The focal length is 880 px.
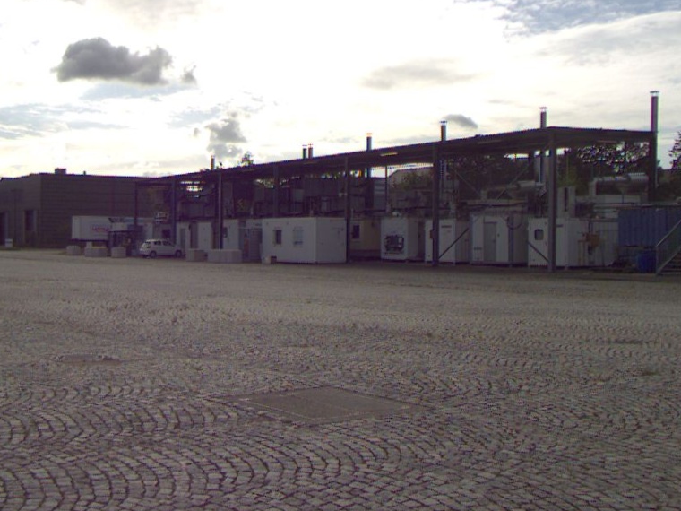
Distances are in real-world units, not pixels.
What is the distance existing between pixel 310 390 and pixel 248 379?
2.34 ft

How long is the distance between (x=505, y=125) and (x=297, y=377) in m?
40.6

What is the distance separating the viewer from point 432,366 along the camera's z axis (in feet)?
32.4

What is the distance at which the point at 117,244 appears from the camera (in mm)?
73321

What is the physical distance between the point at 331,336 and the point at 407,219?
1754 inches

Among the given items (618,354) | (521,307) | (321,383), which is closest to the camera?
(321,383)

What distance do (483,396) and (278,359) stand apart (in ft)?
8.98

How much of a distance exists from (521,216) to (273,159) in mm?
20579

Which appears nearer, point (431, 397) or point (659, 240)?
point (431, 397)

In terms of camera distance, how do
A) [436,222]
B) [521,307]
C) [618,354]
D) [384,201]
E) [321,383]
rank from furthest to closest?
[384,201] > [436,222] > [521,307] > [618,354] > [321,383]

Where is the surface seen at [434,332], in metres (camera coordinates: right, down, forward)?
(1.32, 1.08, 13.57)

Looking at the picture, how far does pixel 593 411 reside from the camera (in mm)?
7753

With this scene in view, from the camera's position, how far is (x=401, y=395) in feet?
26.3

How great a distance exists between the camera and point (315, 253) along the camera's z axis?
56.7 meters

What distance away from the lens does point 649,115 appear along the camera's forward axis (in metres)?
51.8

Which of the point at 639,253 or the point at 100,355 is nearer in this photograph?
the point at 100,355

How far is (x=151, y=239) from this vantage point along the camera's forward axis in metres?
72.4

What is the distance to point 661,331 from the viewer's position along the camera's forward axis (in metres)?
14.3

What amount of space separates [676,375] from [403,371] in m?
2.82

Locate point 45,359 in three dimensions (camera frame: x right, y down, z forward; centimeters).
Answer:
(-345, 118, 994)

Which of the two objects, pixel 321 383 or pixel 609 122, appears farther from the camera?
pixel 609 122

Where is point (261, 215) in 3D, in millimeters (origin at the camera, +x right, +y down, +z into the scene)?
(-5579, -2670, 60912)

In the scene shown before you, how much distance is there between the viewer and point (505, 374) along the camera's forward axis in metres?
9.61
